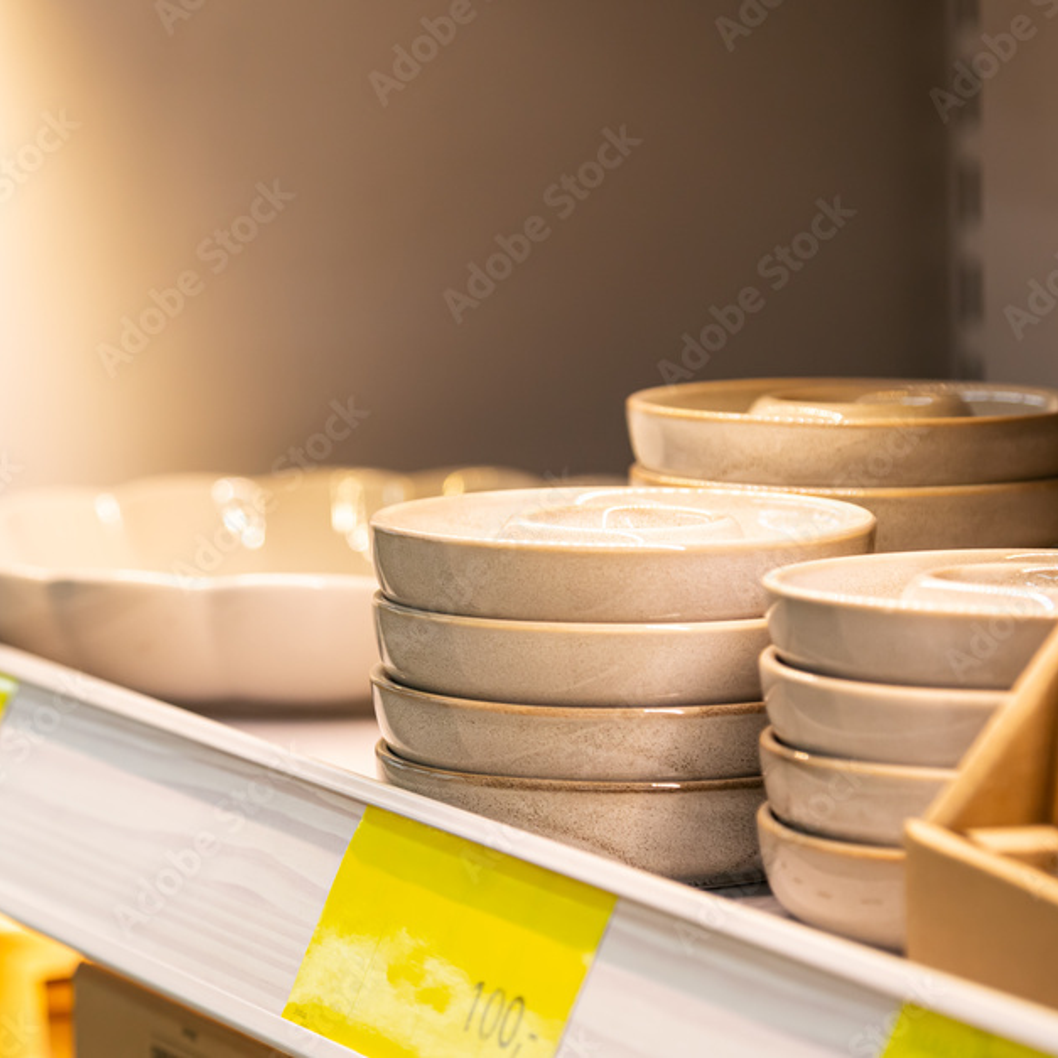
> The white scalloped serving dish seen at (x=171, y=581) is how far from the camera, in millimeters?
That's 810 mm.
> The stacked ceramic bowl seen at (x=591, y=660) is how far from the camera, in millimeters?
That's 651 mm.
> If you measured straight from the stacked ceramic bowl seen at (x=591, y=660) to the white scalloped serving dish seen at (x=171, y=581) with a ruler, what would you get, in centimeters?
Roughly 20.4 cm in a straight line.
